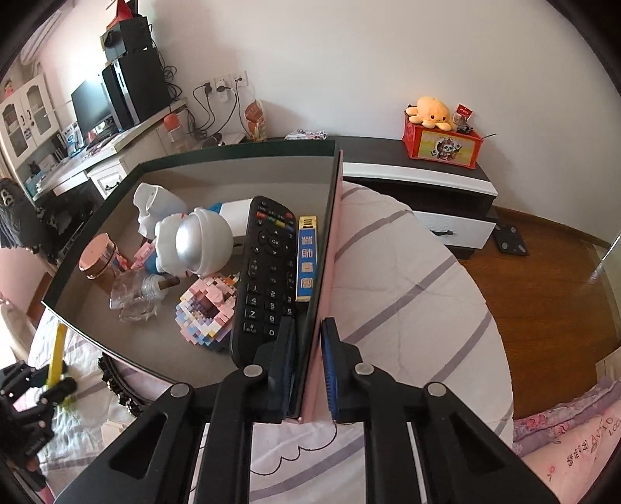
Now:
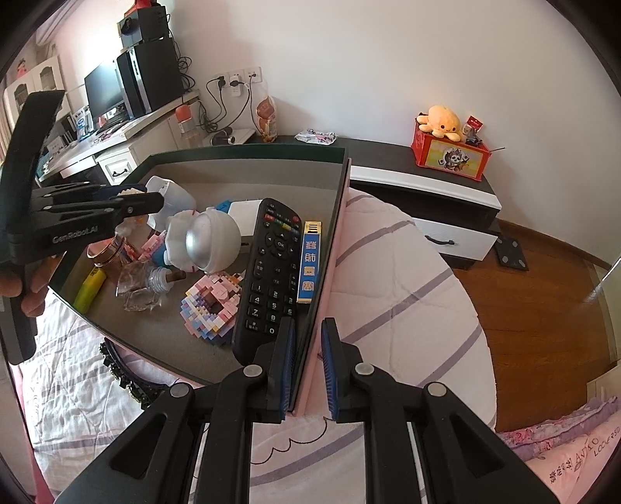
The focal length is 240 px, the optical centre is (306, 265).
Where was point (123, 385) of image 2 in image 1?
[122, 402]
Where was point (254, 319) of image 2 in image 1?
[252, 321]
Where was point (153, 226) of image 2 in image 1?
[145, 234]
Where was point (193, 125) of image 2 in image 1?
[182, 133]
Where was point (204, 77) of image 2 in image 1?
[191, 85]
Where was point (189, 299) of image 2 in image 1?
[183, 304]
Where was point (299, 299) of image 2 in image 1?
[298, 298]
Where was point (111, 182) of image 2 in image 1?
[105, 196]
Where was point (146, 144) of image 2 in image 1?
[137, 155]
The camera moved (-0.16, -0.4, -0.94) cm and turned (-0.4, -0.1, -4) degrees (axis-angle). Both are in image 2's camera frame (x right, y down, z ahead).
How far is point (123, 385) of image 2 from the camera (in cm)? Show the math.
Same point in image 1: (122, 402)
Lens distortion: too large to triangulate
Depth by eye ≈ 13.6 cm
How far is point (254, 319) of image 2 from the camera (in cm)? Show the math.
Same point in image 1: (252, 321)
Lens distortion: small
Corrected for the turn = (252, 321) rotated by (0.4, 0.1, 4) degrees = (249, 315)
Parallax in x = 249 − 254 = -5 px, too small to triangulate
Depth by eye ≈ 14.6 cm
